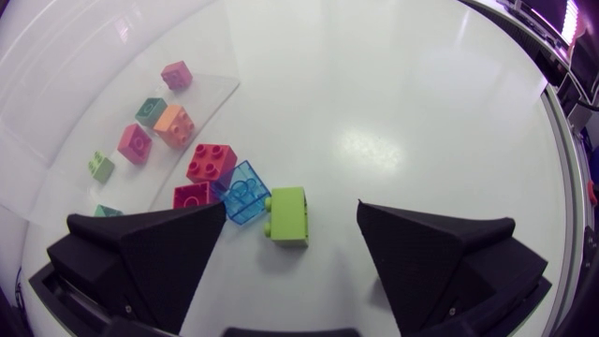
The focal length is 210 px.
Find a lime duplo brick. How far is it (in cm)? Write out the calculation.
Location: (287, 220)
Opposite edges: (270, 216), (307, 216)
Size in pixels = 307 - 270 = 37 px
Real size ≈ 2.1 cm
Distance from the camera = focal length * real size / size in pixels = 210 * 2.1 / 37 = 11.9 cm
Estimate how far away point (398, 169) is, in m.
0.15
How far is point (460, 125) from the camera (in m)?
0.16
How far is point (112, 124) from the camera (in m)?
0.11
